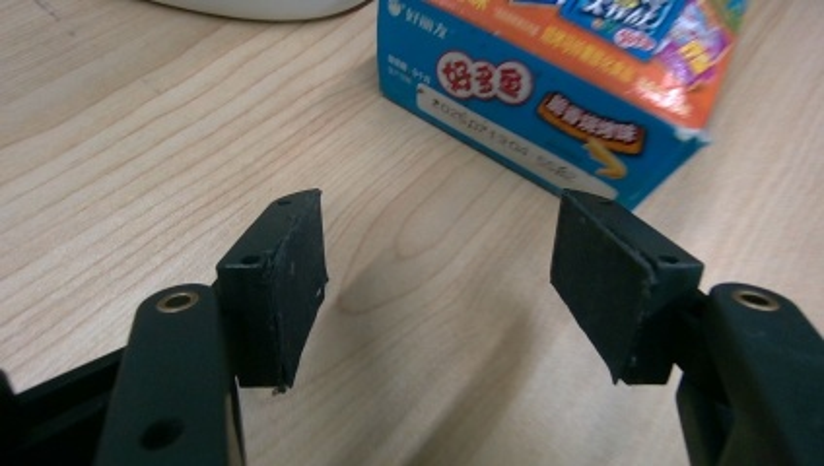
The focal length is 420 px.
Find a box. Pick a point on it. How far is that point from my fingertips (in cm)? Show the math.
Where the fingertips would meet: at (449, 240), depth ≈ 11.2 cm
Box: at (570, 84), depth ≈ 10.2 cm
Ahead = object depth - fingertip depth = 10.2 - 11.2 = -1.0 cm
Right of the fingertips ≈ 2.9 cm
Down from the fingertips ≈ -3.8 cm
Straight-line distance = √(ahead² + right² + down²) = √((-1.0)² + 2.9² + (-3.8)²) = 4.9 cm
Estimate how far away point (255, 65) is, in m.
0.153
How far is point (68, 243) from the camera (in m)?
0.117
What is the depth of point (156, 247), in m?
0.118
